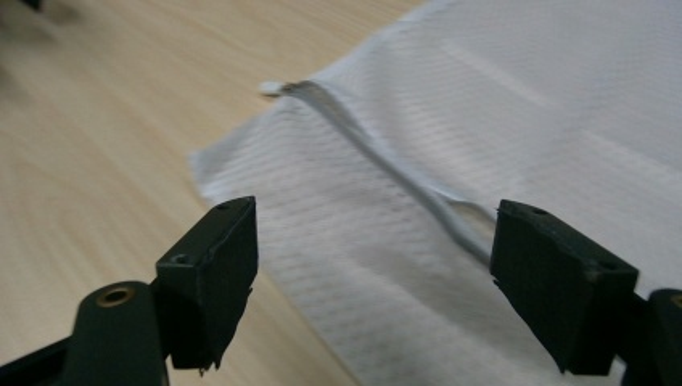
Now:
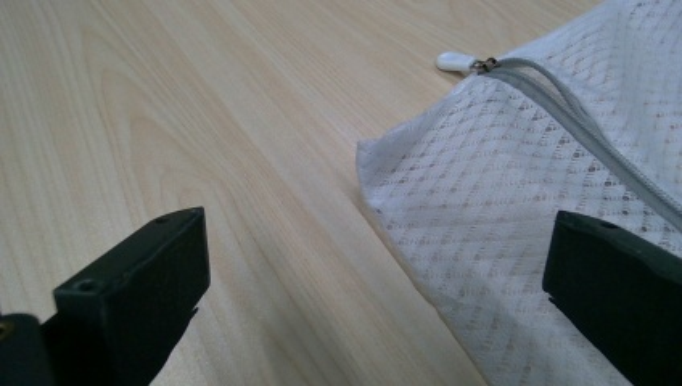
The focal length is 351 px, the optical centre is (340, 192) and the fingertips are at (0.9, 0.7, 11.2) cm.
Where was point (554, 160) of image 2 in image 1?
[330, 152]
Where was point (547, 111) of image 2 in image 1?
[327, 119]
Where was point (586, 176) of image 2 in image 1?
[352, 161]
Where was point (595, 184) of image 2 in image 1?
[358, 166]
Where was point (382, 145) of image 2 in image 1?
[206, 153]
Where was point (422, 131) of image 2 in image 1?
[237, 140]
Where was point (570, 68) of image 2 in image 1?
[347, 85]
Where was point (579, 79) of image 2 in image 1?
[353, 93]
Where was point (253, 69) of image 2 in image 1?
[119, 114]
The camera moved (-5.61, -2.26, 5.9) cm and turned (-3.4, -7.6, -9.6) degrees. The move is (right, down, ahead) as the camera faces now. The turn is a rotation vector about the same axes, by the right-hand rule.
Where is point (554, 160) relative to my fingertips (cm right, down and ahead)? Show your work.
Match in image 1: (330, 152)
Lens distortion: small
With the camera's turn undone = (330, 152) rotated by (3.4, 7.6, 9.6) degrees = (385, 133)
Shift in x = 385 - 554 = -169 px
Pixels from centre = 385 - 340 = 45 px
Depth = (focal length * move right - pixels from centre * move ahead) / shift = (351 * (-5.61) - 45 * 5.9) / (-169) = (-1969.11 - 265.5) / (-169) = -2234.61 / (-169) = 13.2 cm
Right of the camera = (x - centre x) * depth / focal length = (554 - 340) * 13.2 / 351 = 8.0 cm
Down from the camera = (y - centre y) * depth / focal length = (160 - 192) * 13.2 / 351 = -1.2 cm
Offset = (right, down, depth) - fingertips = (8.0, -1.2, 13.2) - (0.9, 0.7, 11.2) = (7.1, -1.9, 2.0) cm
Between the fingers? no
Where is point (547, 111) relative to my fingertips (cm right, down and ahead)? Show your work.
Match in image 1: (327, 119)
Lens distortion: small
With the camera's turn undone = (327, 119) rotated by (3.4, 7.6, 9.6) degrees = (388, 99)
Shift in x = 388 - 547 = -159 px
Pixels from centre = 388 - 340 = 48 px
Depth = (focal length * move right - pixels from centre * move ahead) / shift = (351 * (-5.61) - 48 * 5.9) / (-159) = (-1969.11 - 283.2) / (-159) = -2252.31 / (-159) = 14.2 cm
Right of the camera = (x - centre x) * depth / focal length = (547 - 340) * 14.2 / 351 = 8.4 cm
Down from the camera = (y - centre y) * depth / focal length = (111 - 192) * 14.2 / 351 = -3.3 cm
Offset = (right, down, depth) - fingertips = (8.4, -3.3, 14.2) - (0.9, 0.7, 11.2) = (7.5, -4.0, 3.0) cm
Between the fingers? no
